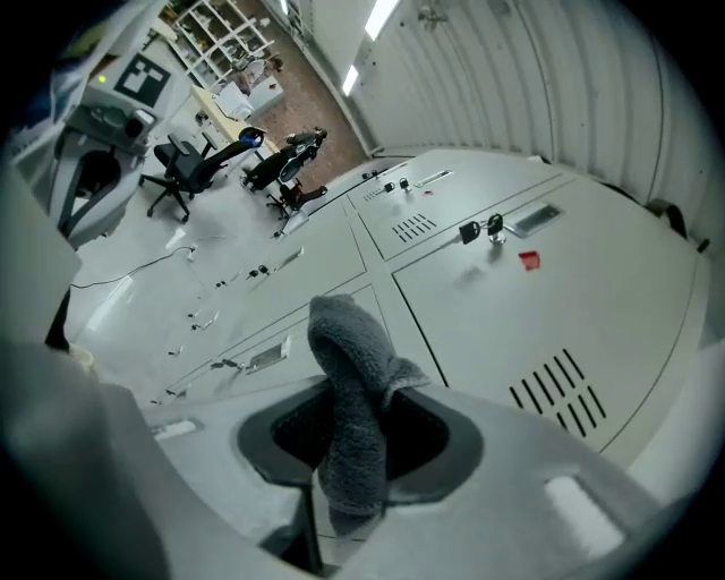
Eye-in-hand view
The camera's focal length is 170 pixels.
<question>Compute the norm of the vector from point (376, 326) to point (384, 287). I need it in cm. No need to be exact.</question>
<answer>13 centimeters</answer>
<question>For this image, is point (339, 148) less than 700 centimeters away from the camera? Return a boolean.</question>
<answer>true</answer>
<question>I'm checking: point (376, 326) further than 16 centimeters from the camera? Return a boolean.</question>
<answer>false</answer>
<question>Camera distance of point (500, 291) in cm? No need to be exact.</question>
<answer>14 centimeters</answer>
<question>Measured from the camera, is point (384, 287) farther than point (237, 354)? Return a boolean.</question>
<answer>false</answer>
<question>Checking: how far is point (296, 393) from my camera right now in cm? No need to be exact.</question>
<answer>7 centimeters</answer>
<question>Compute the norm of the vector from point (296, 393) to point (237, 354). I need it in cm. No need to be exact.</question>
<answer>34 centimeters</answer>
